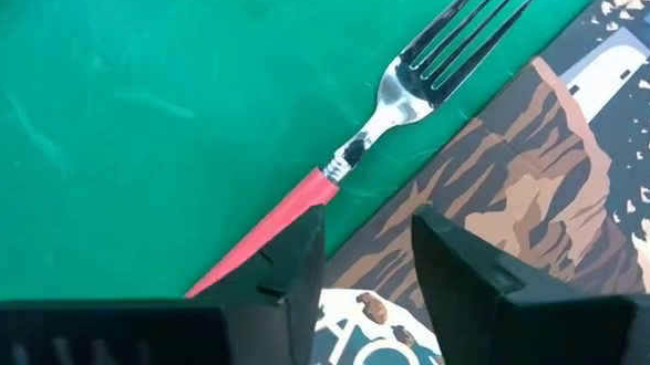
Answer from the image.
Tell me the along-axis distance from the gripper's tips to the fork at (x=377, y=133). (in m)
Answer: Approx. 0.047 metres
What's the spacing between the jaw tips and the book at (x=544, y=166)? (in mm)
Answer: Approx. 77 millimetres
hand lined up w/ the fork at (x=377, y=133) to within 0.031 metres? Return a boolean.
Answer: True
